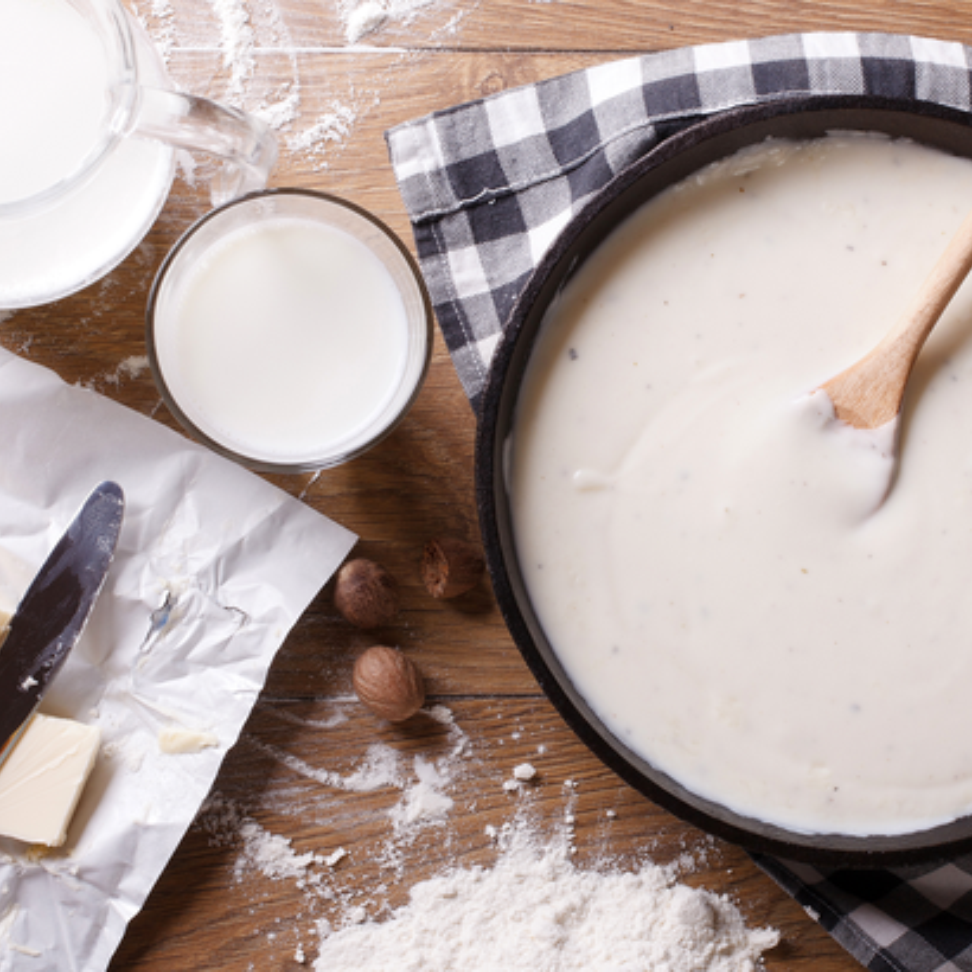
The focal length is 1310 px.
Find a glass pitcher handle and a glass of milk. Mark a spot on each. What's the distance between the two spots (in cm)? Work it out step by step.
Glass pitcher handle: at (212, 138), depth ≈ 42.2 cm
Glass of milk: at (290, 330), depth ≈ 44.2 cm
Gap across the image ≈ 6.3 cm
Depth gap = 44.2 - 42.2 = 2.0 cm
Distance = sqrt(gap across the image^2 + depth gap^2) = sqrt(6.3^2 + 2.0^2) = 6.6 cm
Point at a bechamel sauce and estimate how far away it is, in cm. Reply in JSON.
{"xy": [795, 525], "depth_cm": 39.4}
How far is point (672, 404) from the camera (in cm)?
39.7
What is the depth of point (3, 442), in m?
0.454
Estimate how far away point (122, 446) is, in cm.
45.5
